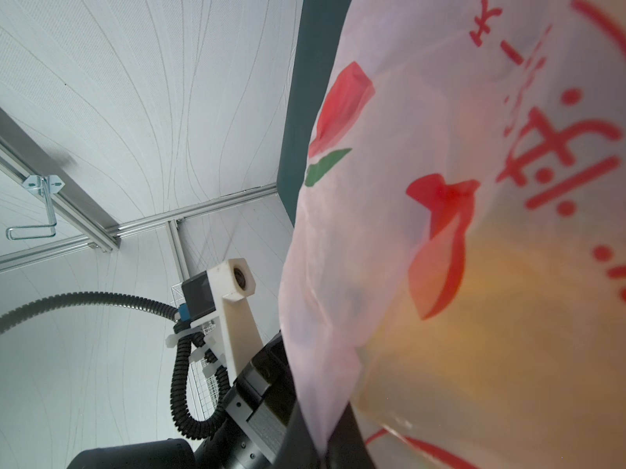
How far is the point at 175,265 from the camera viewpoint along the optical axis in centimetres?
86.0

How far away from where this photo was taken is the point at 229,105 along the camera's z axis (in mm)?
644

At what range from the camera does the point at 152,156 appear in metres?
0.668

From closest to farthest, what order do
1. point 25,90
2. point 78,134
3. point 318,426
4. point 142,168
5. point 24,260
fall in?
point 318,426 → point 25,90 → point 78,134 → point 142,168 → point 24,260

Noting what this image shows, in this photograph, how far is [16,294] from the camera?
0.741 metres

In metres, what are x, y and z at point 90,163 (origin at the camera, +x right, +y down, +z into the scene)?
(-0.513, -0.154, 0.600)

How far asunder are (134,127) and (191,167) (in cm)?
19.6

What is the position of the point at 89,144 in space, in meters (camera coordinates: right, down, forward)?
(-0.481, -0.182, 0.561)

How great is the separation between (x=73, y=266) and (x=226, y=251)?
446mm

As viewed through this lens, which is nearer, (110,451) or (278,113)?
(110,451)

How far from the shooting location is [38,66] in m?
0.411

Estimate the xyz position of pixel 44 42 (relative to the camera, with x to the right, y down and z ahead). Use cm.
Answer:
(-40.6, -27.0, 39.0)

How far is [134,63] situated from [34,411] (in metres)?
0.838

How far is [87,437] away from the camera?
67.9cm

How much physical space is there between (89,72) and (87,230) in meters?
0.432

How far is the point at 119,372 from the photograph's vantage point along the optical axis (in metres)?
0.739

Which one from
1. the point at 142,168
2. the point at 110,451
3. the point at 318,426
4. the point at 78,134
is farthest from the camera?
the point at 142,168

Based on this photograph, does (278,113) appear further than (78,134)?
Yes

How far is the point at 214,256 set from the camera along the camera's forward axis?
906 millimetres

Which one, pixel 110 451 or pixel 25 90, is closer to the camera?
pixel 110 451

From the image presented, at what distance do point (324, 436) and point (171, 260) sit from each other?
92.4cm

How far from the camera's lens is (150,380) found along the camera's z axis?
74.9 cm

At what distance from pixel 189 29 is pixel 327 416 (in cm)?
59.9
